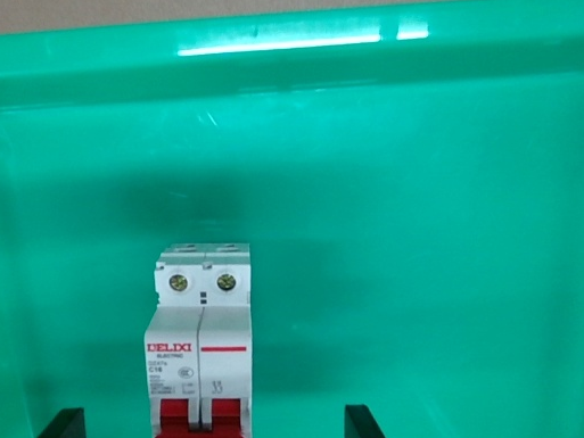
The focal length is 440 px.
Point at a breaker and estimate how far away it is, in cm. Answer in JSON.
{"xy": [199, 350], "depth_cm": 14.9}
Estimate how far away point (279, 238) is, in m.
0.201
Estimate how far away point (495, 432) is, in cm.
22.9
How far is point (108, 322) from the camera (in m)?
0.212
